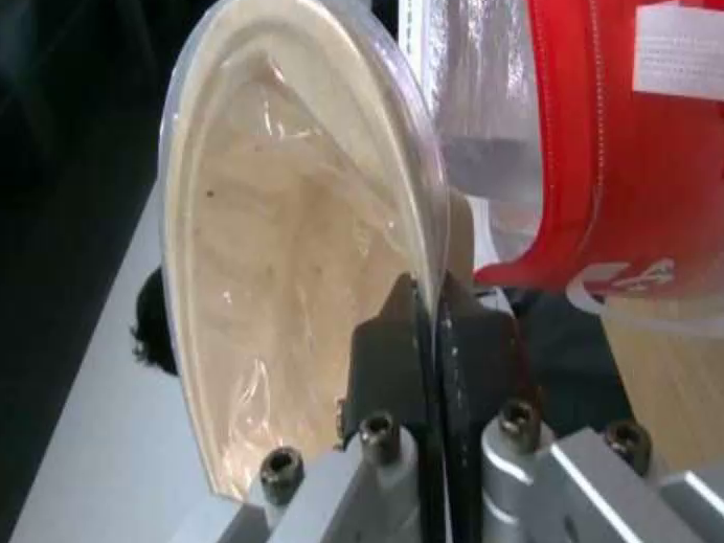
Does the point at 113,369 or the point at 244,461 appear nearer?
the point at 244,461

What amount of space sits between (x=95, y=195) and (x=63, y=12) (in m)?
1.056

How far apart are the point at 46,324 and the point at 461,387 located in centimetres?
373.7

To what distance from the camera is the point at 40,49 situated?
368.2 centimetres

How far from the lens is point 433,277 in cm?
13.0

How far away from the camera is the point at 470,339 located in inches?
4.47

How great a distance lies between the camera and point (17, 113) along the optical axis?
11.519 feet

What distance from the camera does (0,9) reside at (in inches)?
134.77

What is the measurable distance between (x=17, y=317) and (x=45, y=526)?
1.071m

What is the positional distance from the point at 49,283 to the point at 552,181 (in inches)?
151.47

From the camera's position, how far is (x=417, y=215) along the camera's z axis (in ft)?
0.434

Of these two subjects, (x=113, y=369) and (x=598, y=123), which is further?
(x=113, y=369)

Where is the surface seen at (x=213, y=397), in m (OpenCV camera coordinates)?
(-0.061, 0.039, 0.212)

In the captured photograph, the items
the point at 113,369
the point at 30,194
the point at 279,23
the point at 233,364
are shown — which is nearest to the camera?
the point at 279,23

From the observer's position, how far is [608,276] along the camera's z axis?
9.49 inches

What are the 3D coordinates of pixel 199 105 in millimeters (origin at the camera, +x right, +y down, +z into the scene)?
(-55, -42, 173)

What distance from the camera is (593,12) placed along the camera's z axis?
6.82 inches
